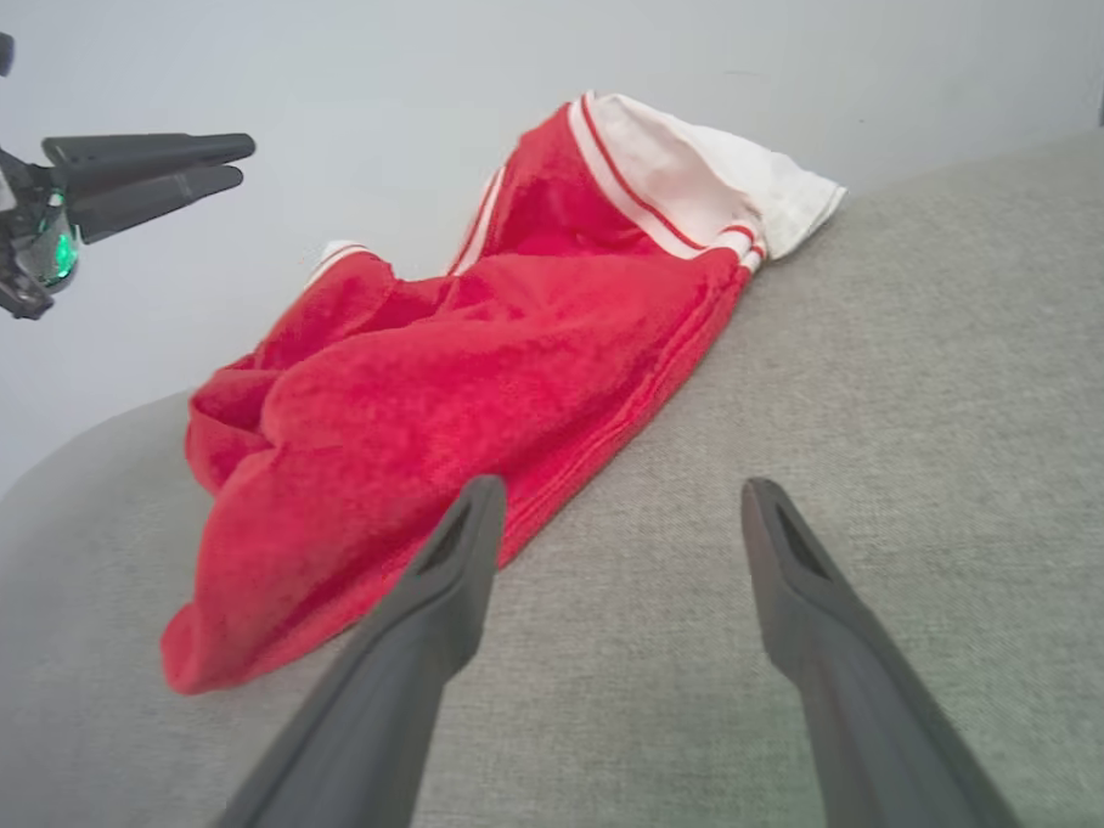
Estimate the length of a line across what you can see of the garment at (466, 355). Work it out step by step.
True size ≈ 30.7 cm
Edge pixels: (163, 662), (696, 124)
Apparent size = √((696 − 163)² + (662 − 124)²) = 757 px
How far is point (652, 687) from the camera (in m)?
0.162
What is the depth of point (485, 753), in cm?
16.7
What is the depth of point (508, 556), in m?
0.205
